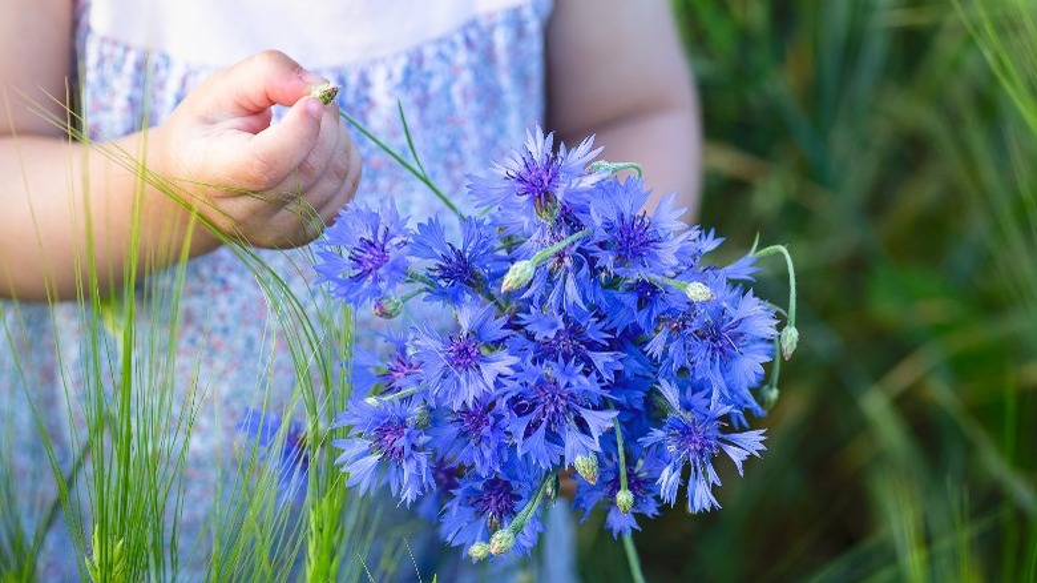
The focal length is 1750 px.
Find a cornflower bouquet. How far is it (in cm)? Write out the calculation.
Location: (552, 350)
Endpoints: (364, 354), (787, 354)
Size in pixels = 787 - 364 = 423 px
True size ~ 14.1 cm
Depth = focal length * true size / size in pixels = 1750 * 14.1 / 423 = 58.3 cm
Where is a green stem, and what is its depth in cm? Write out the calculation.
Location: (404, 164)
Endpoints: (339, 112), (463, 214)
Size in pixels = sqrt((463 - 339)**2 + (214 - 112)**2) = 161 px
True size ~ 5.8 cm
Depth = focal length * true size / size in pixels = 1750 * 5.8 / 161 = 63.0 cm
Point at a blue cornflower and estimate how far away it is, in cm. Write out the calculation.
Location: (721, 344)
Endpoints: (653, 338), (773, 349)
Size in pixels = sqrt((773 - 653)**2 + (349 - 338)**2) = 121 px
True size ~ 4.1 cm
Depth = focal length * true size / size in pixels = 1750 * 4.1 / 121 = 59.3 cm
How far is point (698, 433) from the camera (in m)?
0.587
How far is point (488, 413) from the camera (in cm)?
57.9
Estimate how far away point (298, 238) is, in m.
0.645
